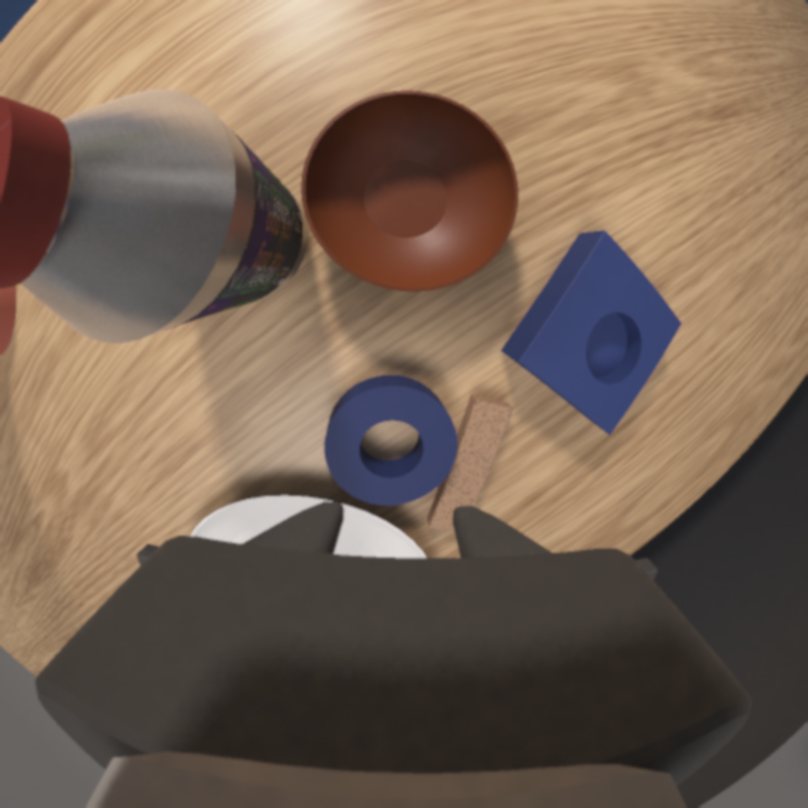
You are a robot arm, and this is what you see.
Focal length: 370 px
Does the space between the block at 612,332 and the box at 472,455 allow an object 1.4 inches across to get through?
No.
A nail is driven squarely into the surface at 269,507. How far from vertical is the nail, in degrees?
Around 26°.
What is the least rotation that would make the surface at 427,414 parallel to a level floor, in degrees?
Around 0°.
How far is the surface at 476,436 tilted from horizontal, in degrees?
Around 0°.
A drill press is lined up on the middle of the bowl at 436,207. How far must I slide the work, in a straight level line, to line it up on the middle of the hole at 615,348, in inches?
Around 5.0 inches.
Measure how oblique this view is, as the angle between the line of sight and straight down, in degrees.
Around 21°.
